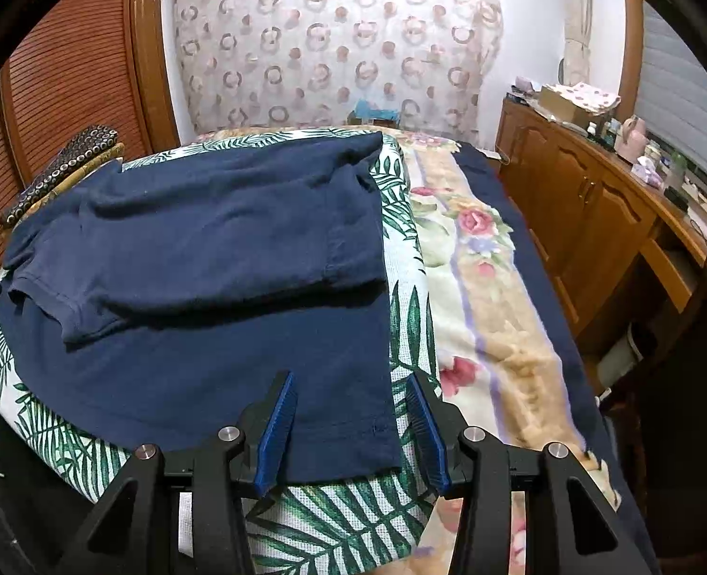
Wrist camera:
wooden sideboard pixel ... (600, 228)
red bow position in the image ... Can't see any red bow
the floral blanket at pixel (477, 285) distance to camera ... 57.3 cm
the spot at (595, 217) depth (from camera) ... 88.1 cm
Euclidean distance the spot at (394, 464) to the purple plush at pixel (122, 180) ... No purple plush visible
